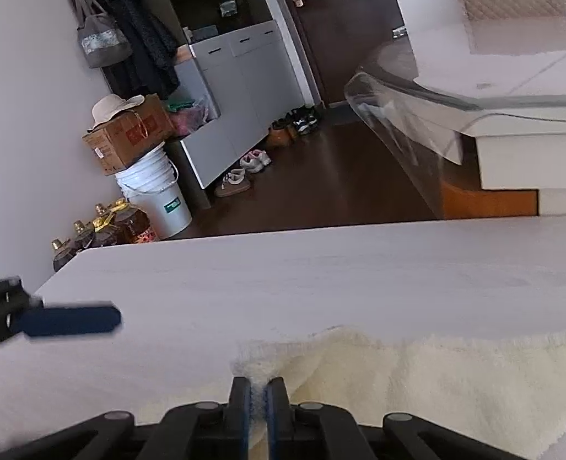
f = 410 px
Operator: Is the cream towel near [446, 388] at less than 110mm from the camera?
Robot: No
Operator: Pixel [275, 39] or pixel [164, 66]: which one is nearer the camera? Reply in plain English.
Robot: Between pixel [164, 66] and pixel [275, 39], the nearer to the camera turns out to be pixel [164, 66].
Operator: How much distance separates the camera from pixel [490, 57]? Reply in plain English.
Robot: Relative to the camera, pixel [490, 57] sits at a depth of 356mm.
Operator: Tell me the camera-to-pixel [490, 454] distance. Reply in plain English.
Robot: The distance from the camera to pixel [490, 454] is 62mm.
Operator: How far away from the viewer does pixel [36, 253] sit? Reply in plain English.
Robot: Measured from the camera, pixel [36, 253] is 1667mm away.
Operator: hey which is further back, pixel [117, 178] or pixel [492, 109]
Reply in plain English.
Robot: Checking pixel [117, 178] against pixel [492, 109], the farther from the camera turns out to be pixel [117, 178].
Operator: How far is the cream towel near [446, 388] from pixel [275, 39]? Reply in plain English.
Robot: From the cream towel near [446, 388] to pixel [275, 39] it is 3339mm.
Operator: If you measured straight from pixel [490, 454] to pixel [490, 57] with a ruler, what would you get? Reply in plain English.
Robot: Measured point to point, pixel [490, 454] and pixel [490, 57] are 408mm apart.
